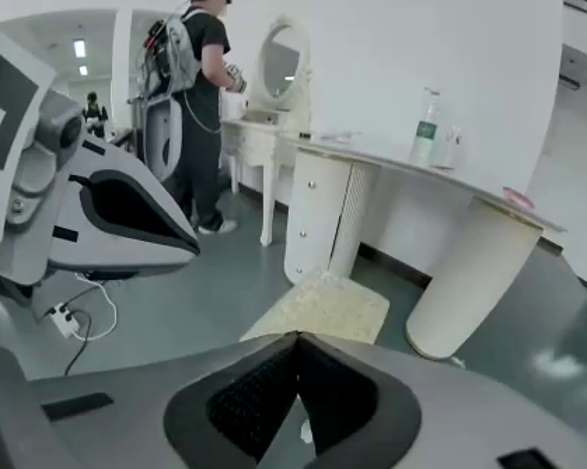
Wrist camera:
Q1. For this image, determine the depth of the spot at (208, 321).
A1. Approx. 37.0 inches.

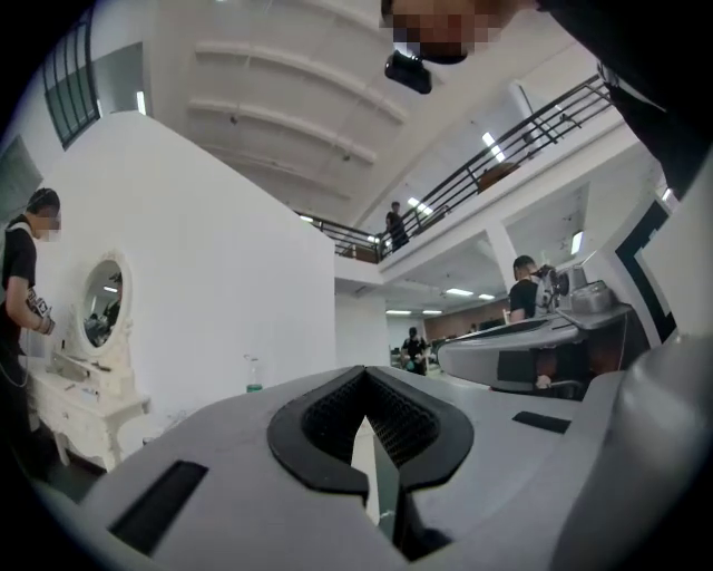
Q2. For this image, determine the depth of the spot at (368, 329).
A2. Approx. 177.3 inches.

